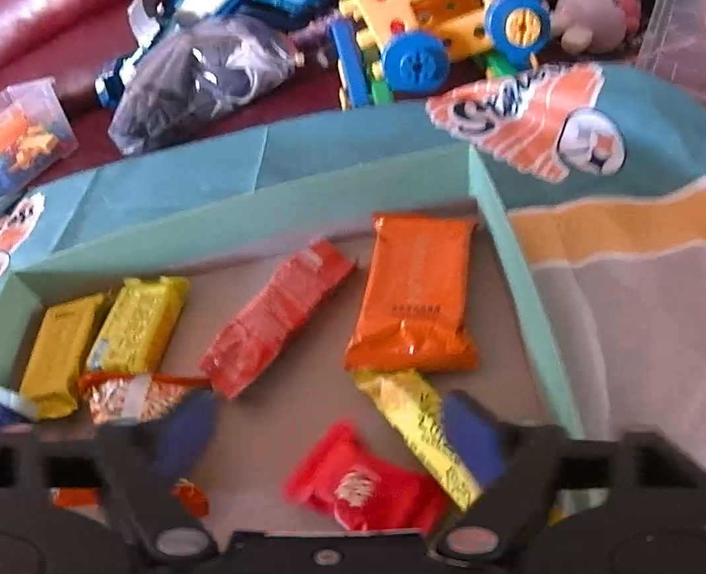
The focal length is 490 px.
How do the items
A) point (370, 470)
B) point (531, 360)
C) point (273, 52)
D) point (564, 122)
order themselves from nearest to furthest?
point (370, 470), point (531, 360), point (564, 122), point (273, 52)

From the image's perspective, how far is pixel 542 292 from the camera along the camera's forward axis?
0.278 m

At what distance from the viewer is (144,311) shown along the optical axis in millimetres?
322

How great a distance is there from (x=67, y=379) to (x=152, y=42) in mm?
620

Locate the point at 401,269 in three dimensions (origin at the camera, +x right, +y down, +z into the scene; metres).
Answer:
(0.028, -0.010, 0.286)

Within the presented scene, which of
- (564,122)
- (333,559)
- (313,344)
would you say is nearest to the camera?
(333,559)

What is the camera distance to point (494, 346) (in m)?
0.264

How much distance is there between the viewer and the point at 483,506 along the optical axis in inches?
2.53

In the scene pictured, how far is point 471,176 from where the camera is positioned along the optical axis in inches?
12.16

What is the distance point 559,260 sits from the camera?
11.43 inches

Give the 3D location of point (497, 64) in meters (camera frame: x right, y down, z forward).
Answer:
(0.158, -0.239, 0.478)

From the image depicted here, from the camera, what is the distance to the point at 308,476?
0.745 feet

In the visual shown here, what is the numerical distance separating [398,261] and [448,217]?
0.062 metres

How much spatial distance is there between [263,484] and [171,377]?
0.082 meters

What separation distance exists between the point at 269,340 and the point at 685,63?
2.019ft

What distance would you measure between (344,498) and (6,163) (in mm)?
823

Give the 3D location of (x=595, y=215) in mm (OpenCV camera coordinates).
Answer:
(166, -48, 306)

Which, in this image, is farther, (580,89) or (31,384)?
(580,89)

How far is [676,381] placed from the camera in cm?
22.0

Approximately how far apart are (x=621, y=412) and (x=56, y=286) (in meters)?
0.413

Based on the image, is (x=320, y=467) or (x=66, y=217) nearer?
(x=320, y=467)

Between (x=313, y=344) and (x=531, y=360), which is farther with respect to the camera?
(x=313, y=344)

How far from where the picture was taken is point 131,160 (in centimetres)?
52.0
